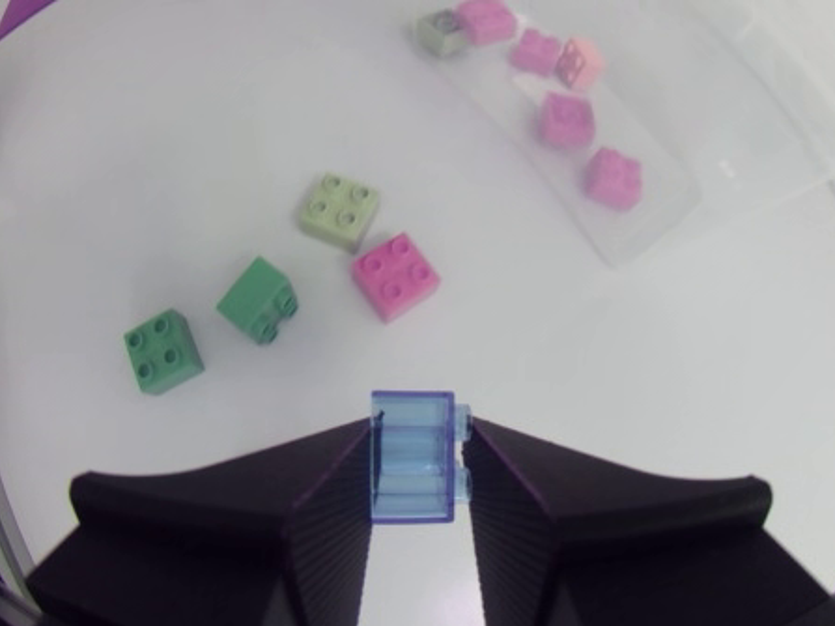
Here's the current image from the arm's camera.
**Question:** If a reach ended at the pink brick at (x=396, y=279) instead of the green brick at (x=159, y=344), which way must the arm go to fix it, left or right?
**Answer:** left

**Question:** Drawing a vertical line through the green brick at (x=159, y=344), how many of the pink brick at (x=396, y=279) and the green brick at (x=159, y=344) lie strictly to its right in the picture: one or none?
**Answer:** one

